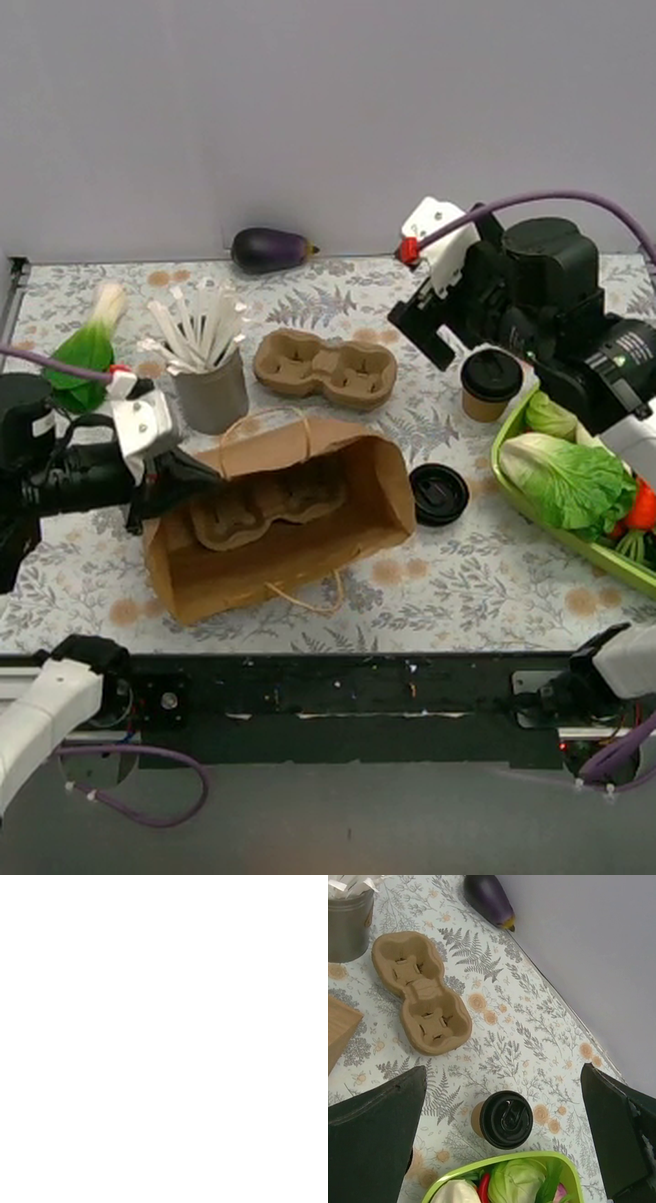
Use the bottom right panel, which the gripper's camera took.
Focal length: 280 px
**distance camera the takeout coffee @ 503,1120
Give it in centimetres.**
Depth: 41.5 centimetres.

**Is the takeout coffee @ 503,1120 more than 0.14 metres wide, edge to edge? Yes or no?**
no

